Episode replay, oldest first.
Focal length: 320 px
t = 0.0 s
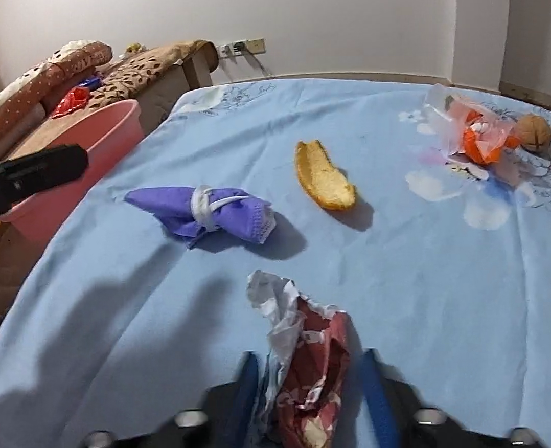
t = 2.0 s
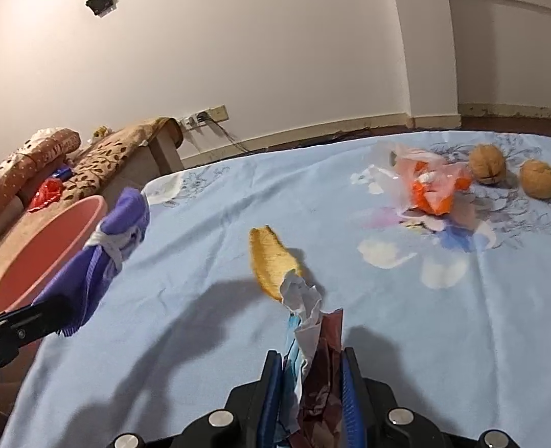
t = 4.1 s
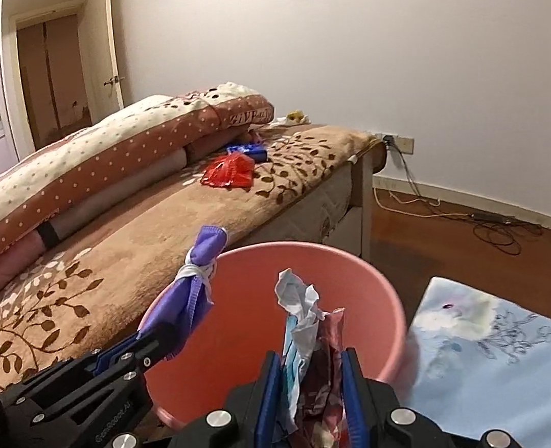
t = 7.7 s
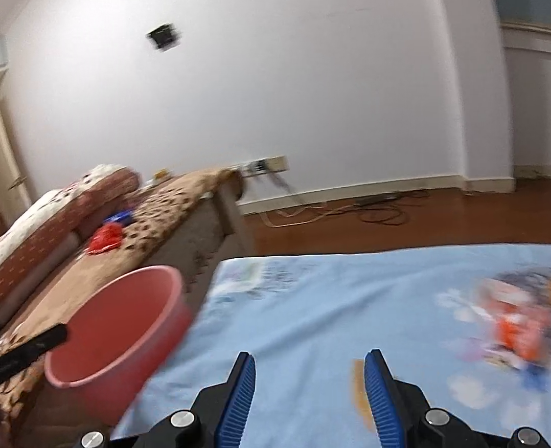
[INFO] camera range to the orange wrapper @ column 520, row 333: 6.6 inches
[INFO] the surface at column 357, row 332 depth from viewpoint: 10.2 inches
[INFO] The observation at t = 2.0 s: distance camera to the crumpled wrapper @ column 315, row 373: 3.9 inches
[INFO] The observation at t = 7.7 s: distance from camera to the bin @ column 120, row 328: 17.3 inches
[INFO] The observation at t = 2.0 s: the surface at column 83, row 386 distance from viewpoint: 6.9 inches
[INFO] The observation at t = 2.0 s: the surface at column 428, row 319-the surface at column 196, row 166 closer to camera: the surface at column 428, row 319
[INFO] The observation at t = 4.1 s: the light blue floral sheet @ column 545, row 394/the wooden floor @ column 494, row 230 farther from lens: the wooden floor
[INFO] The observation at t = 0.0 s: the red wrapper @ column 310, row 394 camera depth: 3.7 inches
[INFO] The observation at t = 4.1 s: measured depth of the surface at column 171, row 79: 87.9 inches
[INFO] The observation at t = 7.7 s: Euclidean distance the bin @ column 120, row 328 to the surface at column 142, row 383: 8.0 inches
